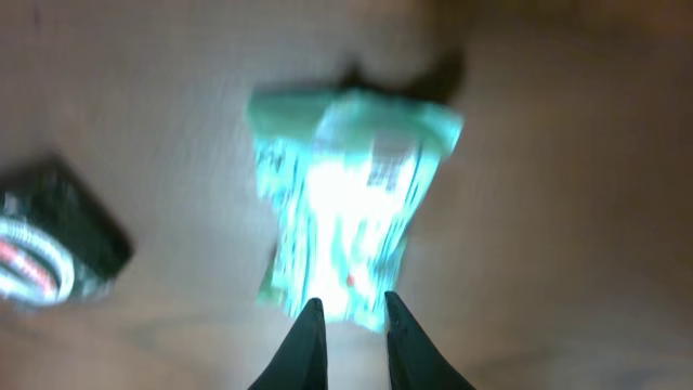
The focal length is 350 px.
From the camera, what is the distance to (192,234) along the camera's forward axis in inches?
7.41

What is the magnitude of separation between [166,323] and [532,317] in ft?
0.756

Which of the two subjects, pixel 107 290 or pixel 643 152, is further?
pixel 107 290

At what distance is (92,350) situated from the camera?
256mm

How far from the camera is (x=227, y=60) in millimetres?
139

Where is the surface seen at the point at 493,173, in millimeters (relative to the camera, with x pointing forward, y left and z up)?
(157, -67, 9)

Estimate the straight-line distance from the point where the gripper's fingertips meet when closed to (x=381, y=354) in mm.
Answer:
158

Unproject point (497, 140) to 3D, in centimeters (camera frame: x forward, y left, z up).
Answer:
(14.8, -6.5, 2.3)

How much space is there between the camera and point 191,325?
0.757ft

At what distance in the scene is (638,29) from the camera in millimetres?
123

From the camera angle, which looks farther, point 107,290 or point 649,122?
point 107,290

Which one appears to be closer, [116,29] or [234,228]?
[116,29]

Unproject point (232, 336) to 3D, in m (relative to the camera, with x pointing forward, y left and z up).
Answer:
(0.234, 0.074, -0.096)

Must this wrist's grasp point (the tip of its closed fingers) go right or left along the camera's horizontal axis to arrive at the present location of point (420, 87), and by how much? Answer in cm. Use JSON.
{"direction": "right", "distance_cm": 3.1}

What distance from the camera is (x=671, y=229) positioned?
0.541ft

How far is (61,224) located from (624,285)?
0.954 feet

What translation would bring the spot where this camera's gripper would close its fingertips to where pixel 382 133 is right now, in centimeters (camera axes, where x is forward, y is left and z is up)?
(2.1, -1.3, 5.4)

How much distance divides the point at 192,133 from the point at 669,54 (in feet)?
0.622

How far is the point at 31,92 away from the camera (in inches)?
5.97

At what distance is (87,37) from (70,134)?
0.160ft

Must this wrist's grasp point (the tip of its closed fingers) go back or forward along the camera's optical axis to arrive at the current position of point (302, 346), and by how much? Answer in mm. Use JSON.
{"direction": "back", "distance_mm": 26}

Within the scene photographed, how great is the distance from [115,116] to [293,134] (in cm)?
8.7

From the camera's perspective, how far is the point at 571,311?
0.653ft

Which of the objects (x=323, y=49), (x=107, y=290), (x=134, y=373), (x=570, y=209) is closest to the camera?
(x=323, y=49)

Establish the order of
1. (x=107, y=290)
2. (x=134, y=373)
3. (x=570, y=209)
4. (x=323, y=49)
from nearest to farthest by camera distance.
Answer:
(x=323, y=49) < (x=570, y=209) < (x=107, y=290) < (x=134, y=373)

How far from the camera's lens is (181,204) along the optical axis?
0.584ft

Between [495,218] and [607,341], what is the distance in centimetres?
12.4
